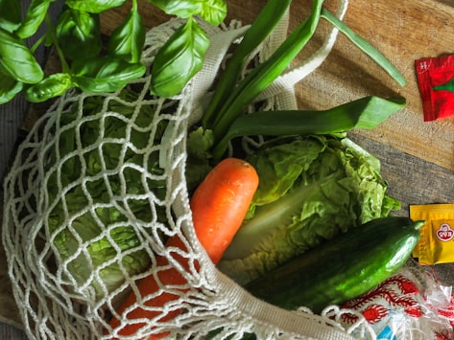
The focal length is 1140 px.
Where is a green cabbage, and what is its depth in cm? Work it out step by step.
Pixel: (304, 200)
Edges: (218, 265), (370, 154)
Span in the image = √((370 - 218)² + (265 - 154)²) = 188 px
Real span ≈ 9.7 cm
Distance from the camera = focal length · real span / span in the image = 1140 · 9.7 / 188 = 58.8 cm
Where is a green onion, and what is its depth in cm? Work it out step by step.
Pixel: (314, 121)
Edges: (214, 147), (406, 102)
Span in the image = √((406 - 214)² + (147 - 102)²) = 197 px
Real span ≈ 10.0 cm
Distance from the camera = focal length · real span / span in the image = 1140 · 10.0 / 197 = 57.9 cm
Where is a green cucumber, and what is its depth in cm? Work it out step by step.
Pixel: (340, 266)
Edges: (261, 299), (418, 232)
Span in the image = √((418 - 261)² + (299 - 232)²) = 171 px
Real span ≈ 8.6 cm
Distance from the camera = focal length · real span / span in the image = 1140 · 8.6 / 171 = 57.3 cm
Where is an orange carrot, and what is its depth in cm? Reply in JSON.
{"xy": [170, 279], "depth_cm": 57.1}
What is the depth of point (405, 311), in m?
0.58
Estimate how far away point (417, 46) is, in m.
0.64
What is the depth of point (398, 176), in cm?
64.0
